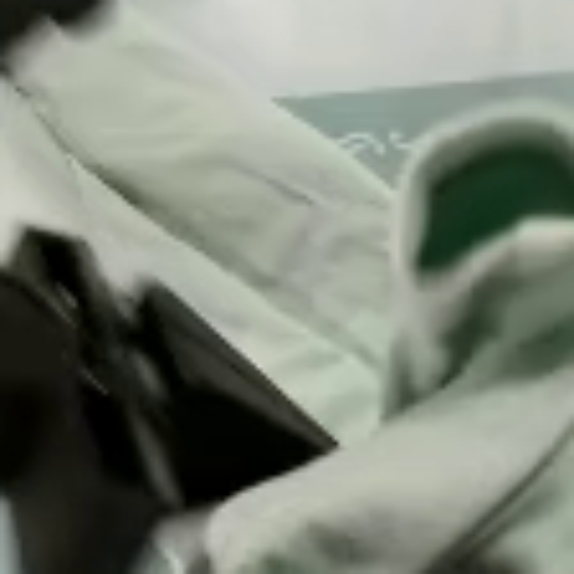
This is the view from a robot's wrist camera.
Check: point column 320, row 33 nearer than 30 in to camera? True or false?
True.

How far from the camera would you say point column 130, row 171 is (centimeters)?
46.1 cm.

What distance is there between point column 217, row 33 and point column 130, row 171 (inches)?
2.5 in.

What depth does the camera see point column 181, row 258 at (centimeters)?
44.8 cm.

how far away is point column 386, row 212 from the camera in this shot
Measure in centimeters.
41.3 cm.

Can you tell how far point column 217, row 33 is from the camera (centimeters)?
45.3 cm.

